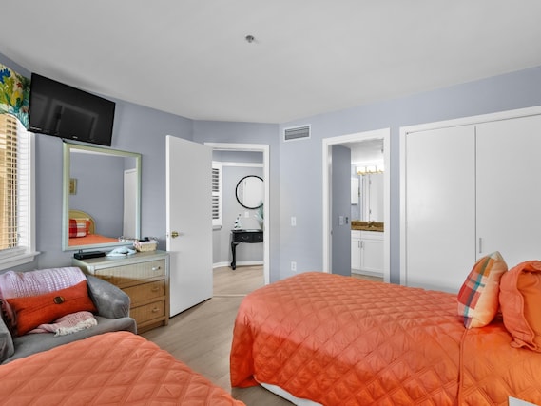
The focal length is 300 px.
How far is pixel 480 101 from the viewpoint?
105 inches

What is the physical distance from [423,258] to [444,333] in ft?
5.40

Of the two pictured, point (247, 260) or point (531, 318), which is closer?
point (531, 318)

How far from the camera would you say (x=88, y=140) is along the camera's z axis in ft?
9.90

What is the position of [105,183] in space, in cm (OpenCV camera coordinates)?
(-175, -20, 320)

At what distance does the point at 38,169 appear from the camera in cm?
273

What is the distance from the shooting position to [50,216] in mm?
2822

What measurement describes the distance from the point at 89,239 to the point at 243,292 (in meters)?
2.11

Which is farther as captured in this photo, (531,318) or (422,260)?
(422,260)

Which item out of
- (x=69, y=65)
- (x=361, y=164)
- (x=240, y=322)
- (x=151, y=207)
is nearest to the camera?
(x=240, y=322)

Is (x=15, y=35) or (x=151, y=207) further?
(x=151, y=207)

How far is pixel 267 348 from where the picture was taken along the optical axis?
6.35ft

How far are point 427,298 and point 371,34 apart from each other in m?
1.88

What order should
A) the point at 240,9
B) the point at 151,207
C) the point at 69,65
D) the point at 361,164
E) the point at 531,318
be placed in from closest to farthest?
1. the point at 531,318
2. the point at 240,9
3. the point at 69,65
4. the point at 151,207
5. the point at 361,164

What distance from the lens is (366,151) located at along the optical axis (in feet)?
16.8

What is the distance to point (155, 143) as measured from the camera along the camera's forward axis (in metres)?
3.67

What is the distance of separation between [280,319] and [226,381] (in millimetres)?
719

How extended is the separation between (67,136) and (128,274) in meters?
1.42

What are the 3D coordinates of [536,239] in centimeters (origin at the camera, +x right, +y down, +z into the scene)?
(226, 31, 242)

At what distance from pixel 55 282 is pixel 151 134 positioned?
1915 mm

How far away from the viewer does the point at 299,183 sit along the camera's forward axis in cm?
401

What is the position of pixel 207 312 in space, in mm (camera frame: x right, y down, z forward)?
(-744, 1307, 3554)

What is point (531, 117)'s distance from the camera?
2.43m
